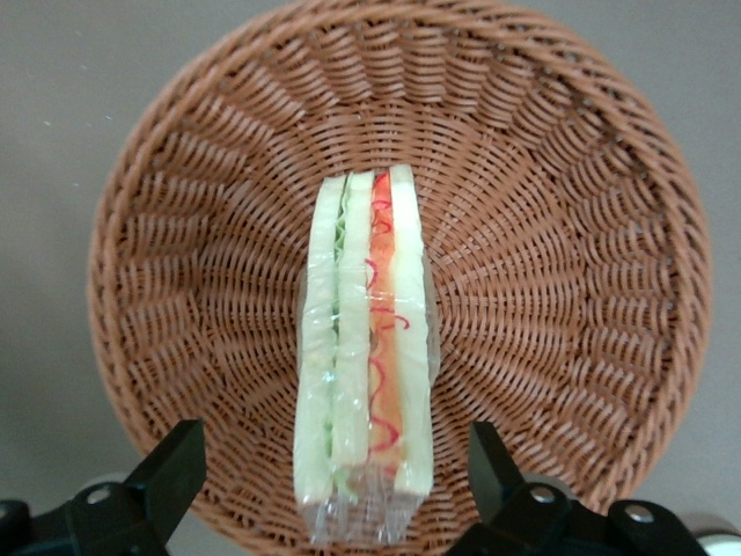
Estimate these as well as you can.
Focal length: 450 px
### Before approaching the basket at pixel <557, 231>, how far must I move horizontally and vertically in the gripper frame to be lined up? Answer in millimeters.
112 mm right; 67 mm up

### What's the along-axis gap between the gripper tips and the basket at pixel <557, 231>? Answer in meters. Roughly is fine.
0.09 m

